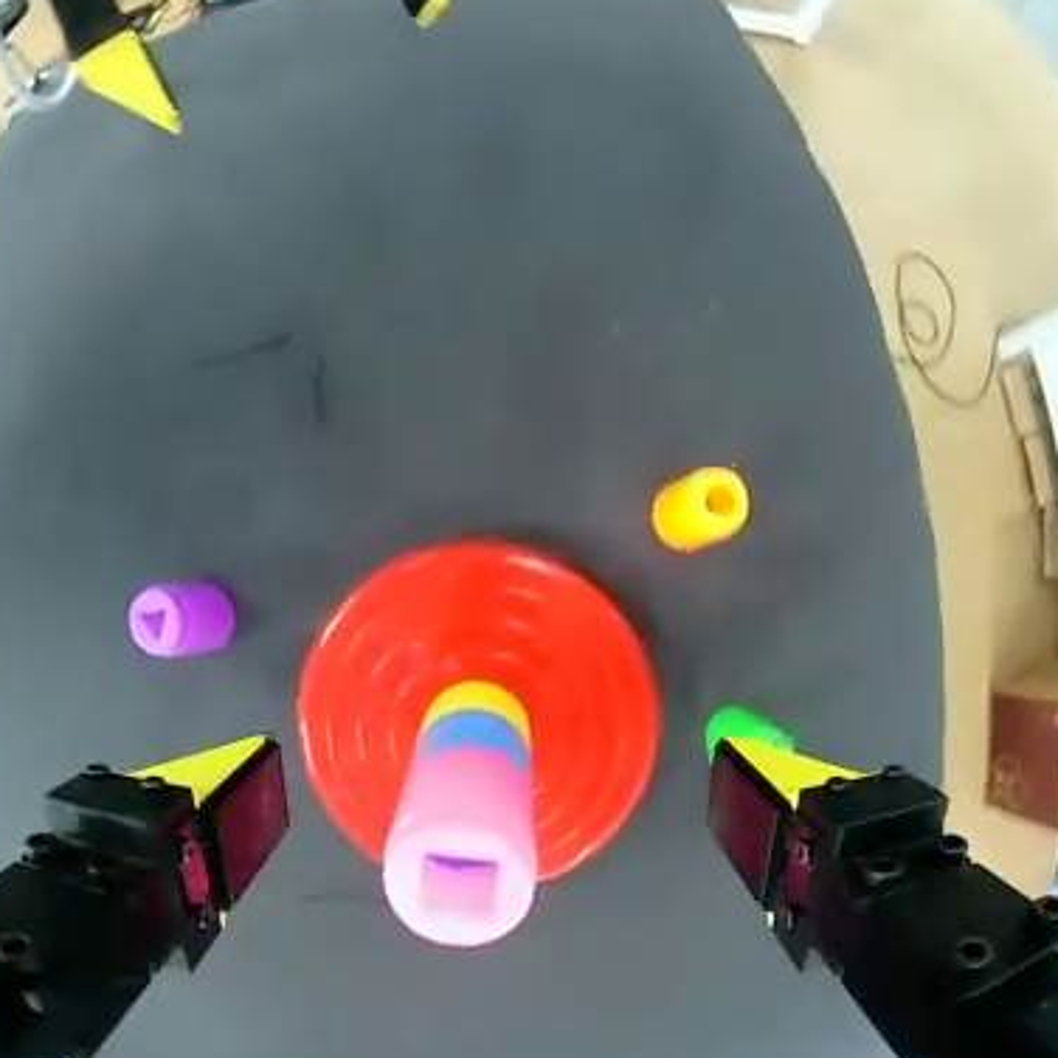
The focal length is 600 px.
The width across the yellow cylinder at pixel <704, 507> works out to thirty millimetres.
